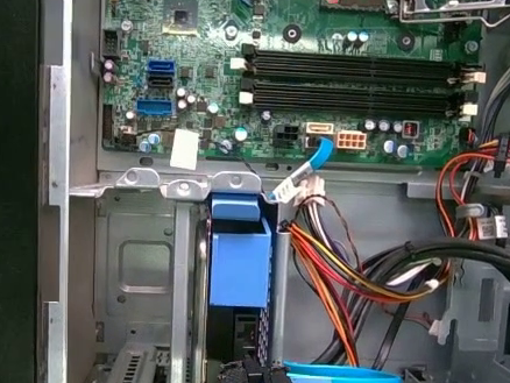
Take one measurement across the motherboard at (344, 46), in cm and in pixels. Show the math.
Actual size: about 24.3 cm
Opposite edges: (102, 39), (477, 50)
Apparent size = sqrt((477 - 102)^2 + (50 - 39)^2) = 375 px
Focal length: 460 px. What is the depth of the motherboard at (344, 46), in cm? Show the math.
Distance from the camera = focal length * actual size / apparent size = 460 * 24.3 / 375 = 29.8 cm
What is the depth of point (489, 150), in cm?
27.8
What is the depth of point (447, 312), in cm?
27.2
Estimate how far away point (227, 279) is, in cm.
16.5
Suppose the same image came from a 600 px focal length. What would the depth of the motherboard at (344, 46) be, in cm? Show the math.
Distance from the camera = focal length * actual size / apparent size = 600 * 24.3 / 375 = 38.9 cm
